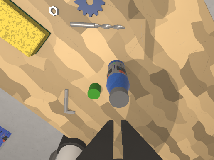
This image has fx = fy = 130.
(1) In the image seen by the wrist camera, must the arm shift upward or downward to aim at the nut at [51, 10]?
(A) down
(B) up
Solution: B
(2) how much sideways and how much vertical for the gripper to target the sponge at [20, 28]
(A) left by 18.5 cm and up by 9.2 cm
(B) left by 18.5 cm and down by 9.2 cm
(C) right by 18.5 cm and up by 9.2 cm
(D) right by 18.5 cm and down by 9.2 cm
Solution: A
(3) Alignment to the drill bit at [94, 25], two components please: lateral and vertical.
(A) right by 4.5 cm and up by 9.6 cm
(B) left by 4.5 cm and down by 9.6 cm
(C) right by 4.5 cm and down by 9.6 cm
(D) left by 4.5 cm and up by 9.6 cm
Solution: D
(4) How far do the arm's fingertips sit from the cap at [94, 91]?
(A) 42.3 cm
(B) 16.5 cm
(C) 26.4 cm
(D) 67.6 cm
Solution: B
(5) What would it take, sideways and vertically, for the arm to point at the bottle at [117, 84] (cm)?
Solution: right by 0.2 cm and up by 1.4 cm
